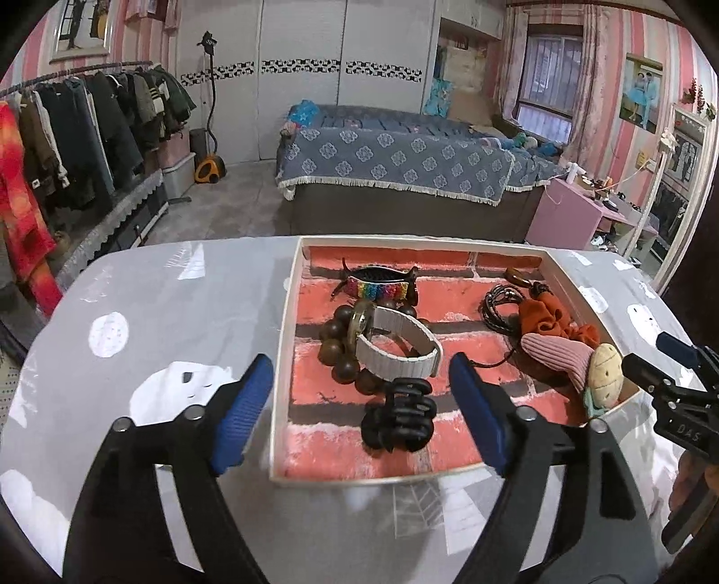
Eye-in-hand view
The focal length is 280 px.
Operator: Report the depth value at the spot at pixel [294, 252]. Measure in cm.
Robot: roughly 32.5 centimeters
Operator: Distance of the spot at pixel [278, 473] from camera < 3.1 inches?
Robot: nope
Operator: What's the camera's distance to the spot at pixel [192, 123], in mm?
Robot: roughly 2396 millimeters
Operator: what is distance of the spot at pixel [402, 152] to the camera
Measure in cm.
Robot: roughly 129.4 centimeters
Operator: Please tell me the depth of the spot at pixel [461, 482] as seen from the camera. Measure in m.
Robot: roughly 0.146 meters
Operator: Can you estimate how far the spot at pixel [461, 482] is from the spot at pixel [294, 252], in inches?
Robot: roughly 11.4 inches
